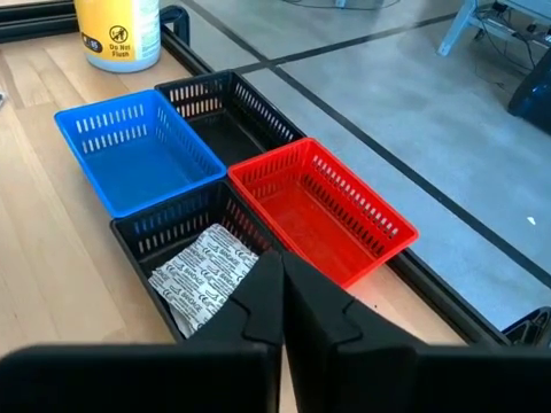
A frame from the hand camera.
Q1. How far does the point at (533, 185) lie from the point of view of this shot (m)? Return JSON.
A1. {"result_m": 1.95}

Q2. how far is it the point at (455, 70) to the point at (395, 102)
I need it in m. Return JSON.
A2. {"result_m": 0.78}

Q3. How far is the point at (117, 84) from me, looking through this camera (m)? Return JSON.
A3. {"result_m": 0.50}

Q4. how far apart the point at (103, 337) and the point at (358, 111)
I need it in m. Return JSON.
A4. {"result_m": 2.02}

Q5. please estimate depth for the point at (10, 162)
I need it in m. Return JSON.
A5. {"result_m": 0.37}

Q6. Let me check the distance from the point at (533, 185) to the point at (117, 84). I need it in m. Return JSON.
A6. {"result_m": 2.09}

